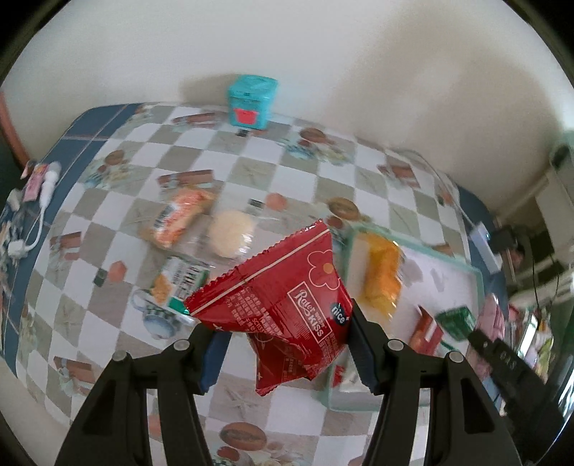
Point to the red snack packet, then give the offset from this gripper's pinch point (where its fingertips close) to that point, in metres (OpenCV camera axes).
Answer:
(283,298), offset (-0.001, -0.015, -0.046)

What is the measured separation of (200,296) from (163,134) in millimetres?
413

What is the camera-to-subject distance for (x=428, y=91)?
0.916 ft

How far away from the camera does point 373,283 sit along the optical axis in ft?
0.788

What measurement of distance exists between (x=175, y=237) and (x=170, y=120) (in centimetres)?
29.8

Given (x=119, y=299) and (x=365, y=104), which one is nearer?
(x=119, y=299)

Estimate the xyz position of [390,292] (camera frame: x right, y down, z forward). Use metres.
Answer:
(0.122, 0.054, 0.235)

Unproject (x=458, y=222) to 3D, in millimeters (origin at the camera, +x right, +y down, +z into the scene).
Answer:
(378, -52, 374)

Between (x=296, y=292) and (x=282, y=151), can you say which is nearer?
(x=296, y=292)

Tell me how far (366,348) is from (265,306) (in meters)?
0.043

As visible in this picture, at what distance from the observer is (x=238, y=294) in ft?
0.263

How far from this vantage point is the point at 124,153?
0.309m

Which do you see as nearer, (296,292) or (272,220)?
(296,292)

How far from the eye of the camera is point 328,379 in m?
0.201

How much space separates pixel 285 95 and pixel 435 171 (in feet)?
1.153

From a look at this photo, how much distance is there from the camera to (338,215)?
32.0cm

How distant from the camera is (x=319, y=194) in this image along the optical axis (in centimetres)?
33.2

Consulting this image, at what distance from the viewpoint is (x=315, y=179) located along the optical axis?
34.4 cm
